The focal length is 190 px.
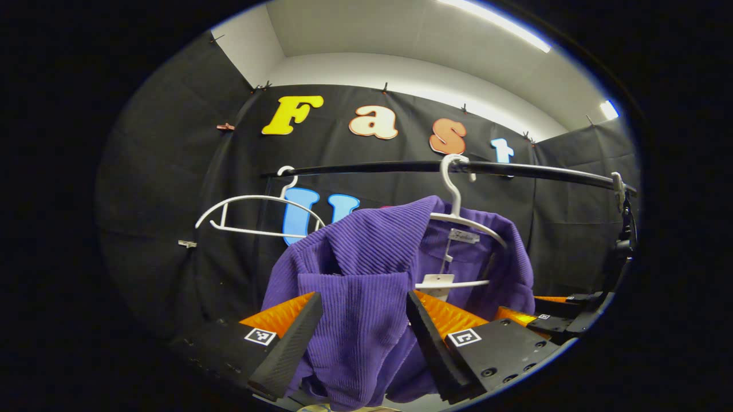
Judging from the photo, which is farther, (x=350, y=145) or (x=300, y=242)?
(x=350, y=145)

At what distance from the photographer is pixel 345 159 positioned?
29.78 inches

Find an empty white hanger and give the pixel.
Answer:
(257, 212)

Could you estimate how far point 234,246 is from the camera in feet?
2.261

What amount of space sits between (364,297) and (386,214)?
0.305 feet

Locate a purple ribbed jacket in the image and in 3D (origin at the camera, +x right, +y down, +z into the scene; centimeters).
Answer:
(366, 269), at (0.0, 6.5, 16.5)

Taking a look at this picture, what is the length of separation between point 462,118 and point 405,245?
1.042m

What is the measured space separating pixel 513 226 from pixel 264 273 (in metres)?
0.824

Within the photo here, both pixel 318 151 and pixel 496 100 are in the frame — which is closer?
pixel 318 151

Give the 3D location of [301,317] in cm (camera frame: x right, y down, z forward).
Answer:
(-4.1, 7.9, 9.3)

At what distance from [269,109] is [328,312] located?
112.7 centimetres

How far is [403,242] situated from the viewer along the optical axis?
167mm

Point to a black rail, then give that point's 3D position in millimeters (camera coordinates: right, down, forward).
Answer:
(515, 169), at (182, -55, 164)

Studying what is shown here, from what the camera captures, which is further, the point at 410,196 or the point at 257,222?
the point at 410,196

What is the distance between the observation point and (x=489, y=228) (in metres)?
0.221

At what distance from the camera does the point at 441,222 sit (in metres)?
0.205

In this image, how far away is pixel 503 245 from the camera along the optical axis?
214 mm

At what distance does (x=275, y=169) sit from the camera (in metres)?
0.745

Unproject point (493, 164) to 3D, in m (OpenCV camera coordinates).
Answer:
(0.157, -0.062, 0.182)

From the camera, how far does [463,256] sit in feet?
0.717
